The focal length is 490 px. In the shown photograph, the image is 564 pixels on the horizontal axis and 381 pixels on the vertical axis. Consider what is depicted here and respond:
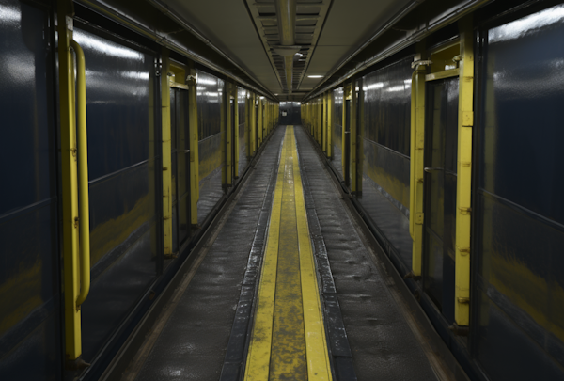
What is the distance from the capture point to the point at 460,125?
142 inches

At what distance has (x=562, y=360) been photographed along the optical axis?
2404 millimetres

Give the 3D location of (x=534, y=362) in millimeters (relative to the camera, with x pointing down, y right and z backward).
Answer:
(955, 1401, -2721)

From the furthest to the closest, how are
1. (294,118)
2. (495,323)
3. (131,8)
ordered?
(294,118), (131,8), (495,323)

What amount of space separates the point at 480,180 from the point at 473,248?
52 cm

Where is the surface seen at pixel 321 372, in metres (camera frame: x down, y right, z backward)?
(1.45, 0.32, -3.91)

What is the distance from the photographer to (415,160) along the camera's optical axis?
4969 millimetres

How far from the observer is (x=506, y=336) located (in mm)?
3109

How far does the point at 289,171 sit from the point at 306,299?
36.1 feet

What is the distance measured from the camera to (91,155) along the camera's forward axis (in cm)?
341

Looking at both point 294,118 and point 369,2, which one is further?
point 294,118

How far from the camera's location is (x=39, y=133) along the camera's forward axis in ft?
8.71

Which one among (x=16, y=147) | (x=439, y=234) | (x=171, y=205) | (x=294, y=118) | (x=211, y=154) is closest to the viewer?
(x=16, y=147)

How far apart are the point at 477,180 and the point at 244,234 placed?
533 cm

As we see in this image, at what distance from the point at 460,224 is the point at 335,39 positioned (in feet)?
12.3

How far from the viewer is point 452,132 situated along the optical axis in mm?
4211

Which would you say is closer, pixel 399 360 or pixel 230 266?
pixel 399 360

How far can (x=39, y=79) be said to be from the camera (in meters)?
2.63

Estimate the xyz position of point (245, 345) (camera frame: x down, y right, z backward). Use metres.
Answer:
(1.38, -0.32, -4.36)

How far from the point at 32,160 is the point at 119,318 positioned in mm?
2026

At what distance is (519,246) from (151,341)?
10.7 feet

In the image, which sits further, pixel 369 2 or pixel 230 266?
pixel 230 266

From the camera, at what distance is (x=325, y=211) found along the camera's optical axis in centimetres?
1024
